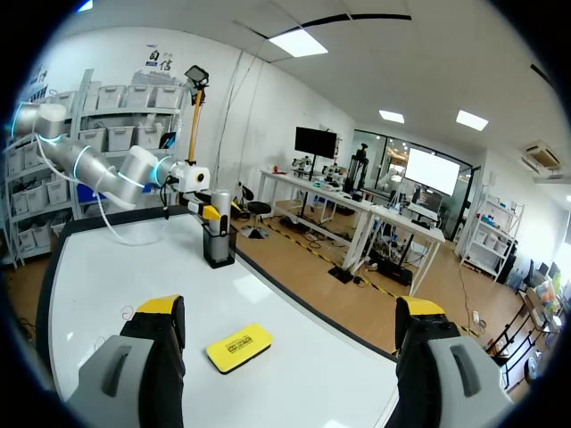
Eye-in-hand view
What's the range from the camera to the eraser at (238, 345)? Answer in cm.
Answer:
24 cm.
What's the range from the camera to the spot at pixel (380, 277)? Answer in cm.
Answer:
192 cm.
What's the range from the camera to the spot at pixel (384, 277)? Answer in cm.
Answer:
194 cm.
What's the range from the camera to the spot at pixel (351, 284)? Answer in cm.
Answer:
174 cm.
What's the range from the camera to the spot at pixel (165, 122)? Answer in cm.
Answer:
167 cm.
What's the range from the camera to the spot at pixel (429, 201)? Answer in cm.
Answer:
165 cm.
